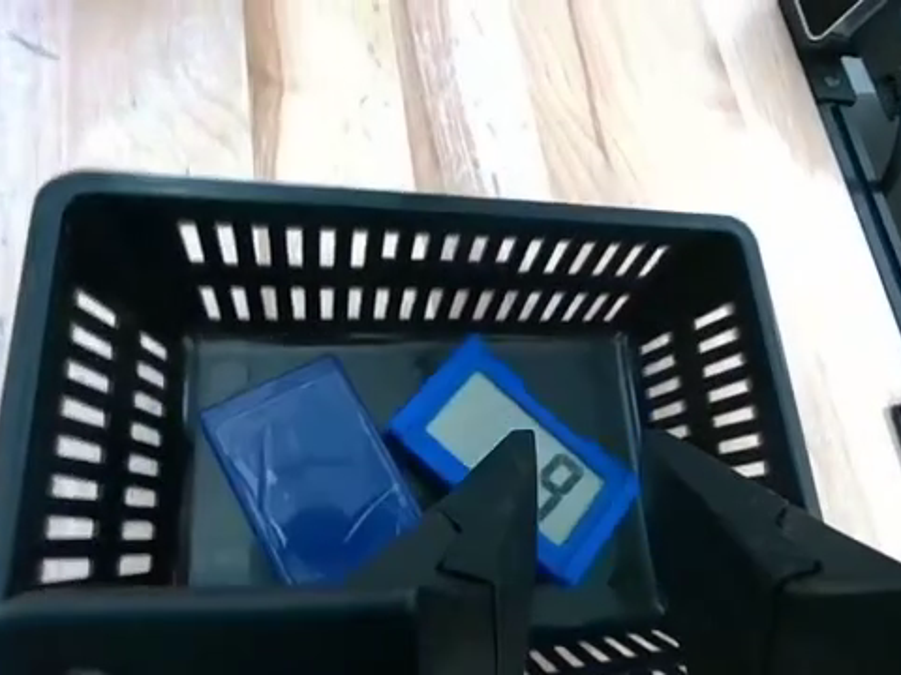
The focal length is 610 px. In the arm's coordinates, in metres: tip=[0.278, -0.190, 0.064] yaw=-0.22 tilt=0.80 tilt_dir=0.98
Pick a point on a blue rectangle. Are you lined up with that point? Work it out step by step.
Blue rectangle: pixel (321, 490)
Spot straight below the gripper: (485, 497)
Offset right in the image ≈ -0.043 m
Offset up in the image ≈ -0.001 m
Image right, in the arm's axes = (cos(yaw), sin(yaw)) = (cos(-0.22), sin(-0.22)) = (0.976, -0.218)
Image up, in the arm's axes = (-sin(yaw), cos(yaw)) = (0.218, 0.976)
Move = offset right × image right + offset up × image up = -0.043 × (0.976, -0.218) + (-0.001) × (0.218, 0.976) = (-0.042, 0.008) m
Target = tip + move = (0.278, -0.190) + (-0.042, 0.008) = (0.236, -0.182) m
Distance to move = √((-0.042)² + 0.008²) = 0.043 m
Lined up (within 0.02 m)? 0.043 ≥ 0.02, so no
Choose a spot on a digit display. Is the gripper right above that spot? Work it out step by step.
Digit display: pixel (479, 415)
Spot straight below the gripper: (485, 497)
Offset right in the image ≈ -0.005 m
Offset up in the image ≈ 0.020 m
Image right, in the arm's axes = (cos(yaw), sin(yaw)) = (cos(-0.22), sin(-0.22)) = (0.976, -0.218)
Image up, in the arm's axes = (-sin(yaw), cos(yaw)) = (0.218, 0.976)
Move = offset right × image right + offset up × image up = -0.005 × (0.976, -0.218) + 0.020 × (0.218, 0.976) = (-0.001, 0.021) m
Target = tip + move = (0.278, -0.190) + (-0.001, 0.021) = (0.277, -0.169) m
Distance to move = √((-0.001)² + 0.021²) = 0.021 m
Lined up (within 0.02 m)? 0.021 ≥ 0.02, so no
